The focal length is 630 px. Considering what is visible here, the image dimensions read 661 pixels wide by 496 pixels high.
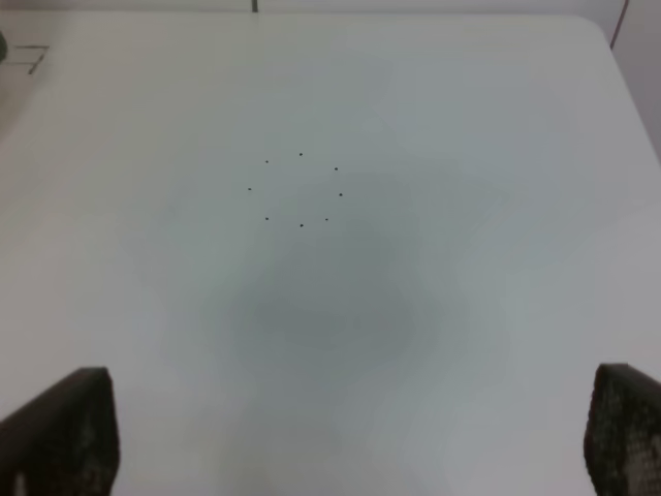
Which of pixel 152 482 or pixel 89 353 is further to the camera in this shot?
pixel 89 353

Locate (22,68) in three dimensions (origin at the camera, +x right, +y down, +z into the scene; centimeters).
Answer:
(-29.6, -17.2, 60.5)

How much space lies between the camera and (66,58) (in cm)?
62.0

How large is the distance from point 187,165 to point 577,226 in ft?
1.037

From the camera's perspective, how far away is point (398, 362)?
40.6 cm

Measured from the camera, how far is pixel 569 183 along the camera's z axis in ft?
1.710

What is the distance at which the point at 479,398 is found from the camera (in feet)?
1.281

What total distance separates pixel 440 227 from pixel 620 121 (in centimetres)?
22.4

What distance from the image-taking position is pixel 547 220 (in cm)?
49.3

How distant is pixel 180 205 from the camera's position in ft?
1.621

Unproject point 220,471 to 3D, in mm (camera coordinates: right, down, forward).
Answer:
(-63, 125, 356)

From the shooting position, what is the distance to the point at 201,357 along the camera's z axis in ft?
1.328

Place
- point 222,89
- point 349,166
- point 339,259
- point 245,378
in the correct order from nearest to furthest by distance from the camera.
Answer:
point 245,378, point 339,259, point 349,166, point 222,89

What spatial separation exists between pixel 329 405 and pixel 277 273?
0.361 feet

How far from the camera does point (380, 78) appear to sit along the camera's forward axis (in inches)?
24.17

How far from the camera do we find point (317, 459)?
0.362 meters

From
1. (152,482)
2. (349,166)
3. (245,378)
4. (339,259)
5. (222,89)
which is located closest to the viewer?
(152,482)

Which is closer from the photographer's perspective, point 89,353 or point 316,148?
point 89,353

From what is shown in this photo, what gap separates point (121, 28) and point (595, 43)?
0.493 meters

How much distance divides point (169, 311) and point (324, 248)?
0.394 feet

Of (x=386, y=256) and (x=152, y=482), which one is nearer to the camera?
(x=152, y=482)

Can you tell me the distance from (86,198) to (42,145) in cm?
8.1

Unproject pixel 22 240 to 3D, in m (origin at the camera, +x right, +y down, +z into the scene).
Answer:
(-0.227, -0.006, 0.465)
